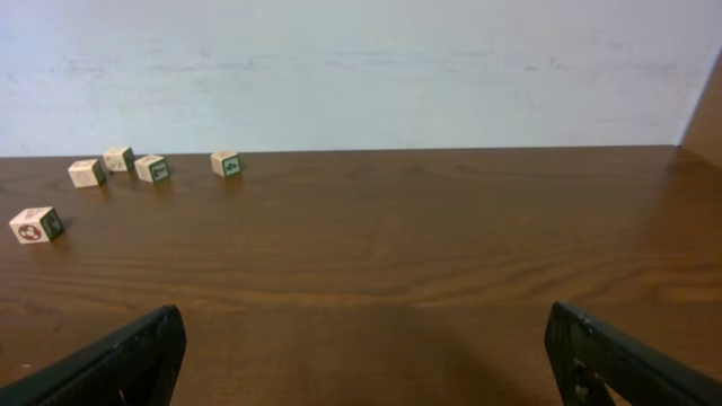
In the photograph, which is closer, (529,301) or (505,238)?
(529,301)

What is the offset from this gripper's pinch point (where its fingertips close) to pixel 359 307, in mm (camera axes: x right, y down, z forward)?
(2, 58, 228)

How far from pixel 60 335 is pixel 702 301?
0.55 metres

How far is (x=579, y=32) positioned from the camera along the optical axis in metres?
0.52

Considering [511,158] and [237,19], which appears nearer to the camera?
[237,19]

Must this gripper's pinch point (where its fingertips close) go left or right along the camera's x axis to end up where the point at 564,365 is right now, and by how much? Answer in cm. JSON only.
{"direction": "right", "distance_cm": 5.0}

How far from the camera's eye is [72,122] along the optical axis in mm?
581

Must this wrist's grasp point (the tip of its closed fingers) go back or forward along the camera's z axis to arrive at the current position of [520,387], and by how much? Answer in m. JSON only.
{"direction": "forward", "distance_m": 0.162}

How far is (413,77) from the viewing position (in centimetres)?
54.9

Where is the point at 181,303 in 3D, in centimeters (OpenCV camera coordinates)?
(-15.9, 9.2, 32.7)

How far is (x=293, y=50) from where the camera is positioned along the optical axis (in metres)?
0.53

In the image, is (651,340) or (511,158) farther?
(511,158)

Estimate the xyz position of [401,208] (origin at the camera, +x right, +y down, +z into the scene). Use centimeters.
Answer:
(5.5, 0.8, 46.3)

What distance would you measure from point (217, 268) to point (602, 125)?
621 mm

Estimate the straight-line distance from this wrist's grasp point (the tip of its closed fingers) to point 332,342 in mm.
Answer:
213

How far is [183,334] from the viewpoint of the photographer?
9.8cm

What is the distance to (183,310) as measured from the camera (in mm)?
321

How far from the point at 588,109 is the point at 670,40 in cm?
13.7

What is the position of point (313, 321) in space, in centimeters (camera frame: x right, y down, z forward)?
(-3.8, 10.2, 30.9)

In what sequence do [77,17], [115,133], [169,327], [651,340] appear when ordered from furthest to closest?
[115,133] > [77,17] > [651,340] > [169,327]

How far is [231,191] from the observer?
19.84 inches

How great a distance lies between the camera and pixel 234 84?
0.55 m

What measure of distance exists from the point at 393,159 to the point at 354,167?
6.7 cm

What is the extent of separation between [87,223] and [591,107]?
0.74 metres

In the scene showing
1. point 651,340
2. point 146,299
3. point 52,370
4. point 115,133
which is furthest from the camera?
point 115,133

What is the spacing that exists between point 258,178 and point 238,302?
242 mm

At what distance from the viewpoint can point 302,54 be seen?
0.53 metres
